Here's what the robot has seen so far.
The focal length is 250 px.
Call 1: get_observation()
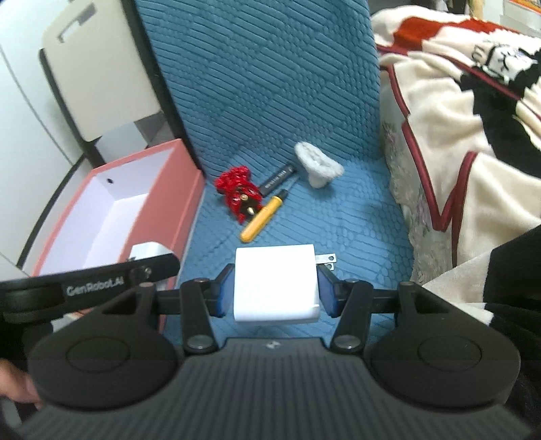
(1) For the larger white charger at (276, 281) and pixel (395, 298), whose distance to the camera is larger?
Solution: the larger white charger at (276, 281)
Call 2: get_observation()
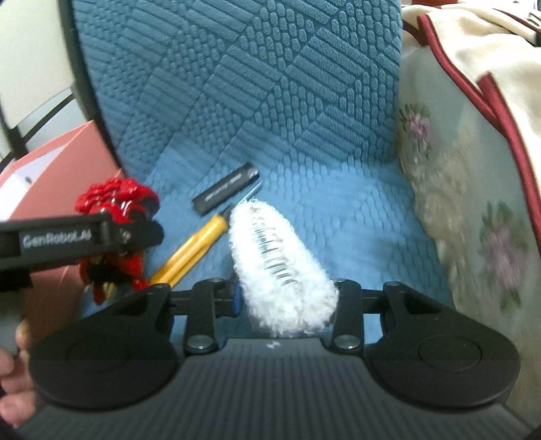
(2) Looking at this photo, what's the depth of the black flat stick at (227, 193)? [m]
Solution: 0.287 metres
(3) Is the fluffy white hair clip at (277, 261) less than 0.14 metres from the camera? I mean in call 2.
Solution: yes
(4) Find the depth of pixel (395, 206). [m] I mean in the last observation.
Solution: 0.244 metres
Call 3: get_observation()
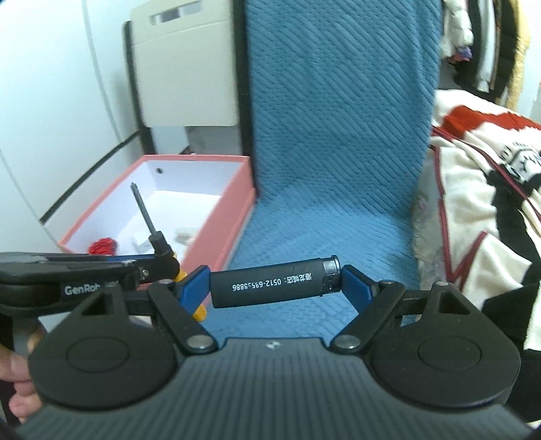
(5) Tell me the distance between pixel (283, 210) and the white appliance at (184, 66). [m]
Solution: 0.419 metres
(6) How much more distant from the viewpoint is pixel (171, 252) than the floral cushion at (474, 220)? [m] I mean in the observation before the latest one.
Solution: 0.090 metres
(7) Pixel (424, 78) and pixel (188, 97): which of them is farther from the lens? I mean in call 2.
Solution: pixel (188, 97)
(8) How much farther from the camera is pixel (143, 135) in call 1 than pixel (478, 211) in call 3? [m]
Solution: 0.672 metres
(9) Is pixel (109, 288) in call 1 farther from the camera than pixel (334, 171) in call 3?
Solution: no
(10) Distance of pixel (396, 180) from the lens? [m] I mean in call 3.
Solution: 0.494 metres
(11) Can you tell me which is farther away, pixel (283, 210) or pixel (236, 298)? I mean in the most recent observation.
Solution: pixel (283, 210)
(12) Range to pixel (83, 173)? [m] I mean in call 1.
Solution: 0.651 metres
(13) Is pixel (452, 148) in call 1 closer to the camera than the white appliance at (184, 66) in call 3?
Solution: yes
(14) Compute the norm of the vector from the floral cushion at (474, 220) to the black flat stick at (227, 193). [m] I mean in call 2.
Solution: 0.255 metres
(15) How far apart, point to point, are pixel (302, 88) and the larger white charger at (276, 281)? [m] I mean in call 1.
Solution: 0.359 metres
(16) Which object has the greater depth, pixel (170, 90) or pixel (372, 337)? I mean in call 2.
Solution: pixel (170, 90)
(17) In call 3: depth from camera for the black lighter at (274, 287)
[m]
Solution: 0.138 metres
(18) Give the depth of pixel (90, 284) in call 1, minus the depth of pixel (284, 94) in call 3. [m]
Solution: -0.365 metres
